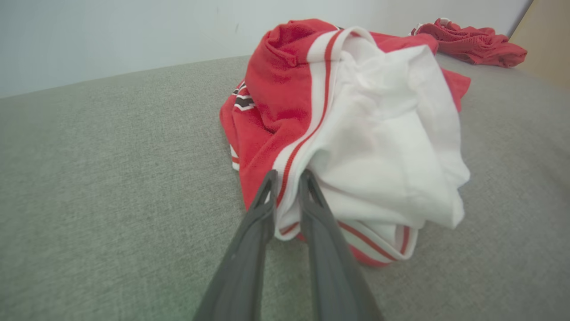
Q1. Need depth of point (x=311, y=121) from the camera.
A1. 4.7 in

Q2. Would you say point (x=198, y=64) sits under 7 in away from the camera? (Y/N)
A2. N

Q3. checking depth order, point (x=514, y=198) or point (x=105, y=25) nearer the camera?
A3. Point (x=514, y=198)

